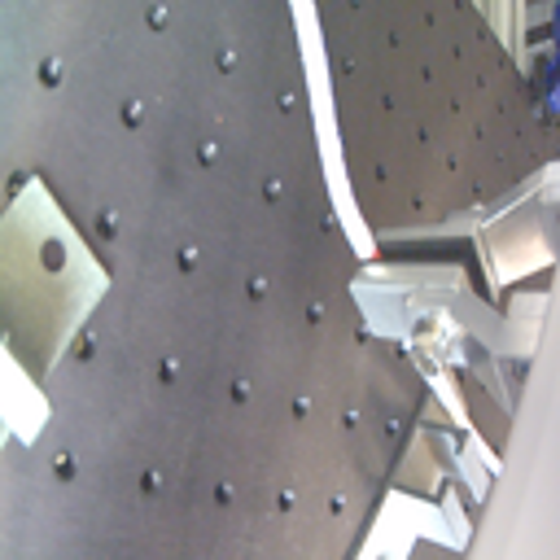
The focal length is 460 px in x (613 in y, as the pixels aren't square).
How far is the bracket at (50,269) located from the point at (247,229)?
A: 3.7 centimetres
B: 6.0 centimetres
B
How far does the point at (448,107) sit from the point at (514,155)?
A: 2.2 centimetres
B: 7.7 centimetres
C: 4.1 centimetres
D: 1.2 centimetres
B
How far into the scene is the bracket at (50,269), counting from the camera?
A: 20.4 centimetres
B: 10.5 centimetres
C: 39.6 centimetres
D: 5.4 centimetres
B
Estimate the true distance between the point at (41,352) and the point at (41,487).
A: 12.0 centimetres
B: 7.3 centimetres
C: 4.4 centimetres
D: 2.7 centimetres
D
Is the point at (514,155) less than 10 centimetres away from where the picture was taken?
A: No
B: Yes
A
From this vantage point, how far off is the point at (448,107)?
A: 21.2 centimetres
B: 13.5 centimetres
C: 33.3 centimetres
A
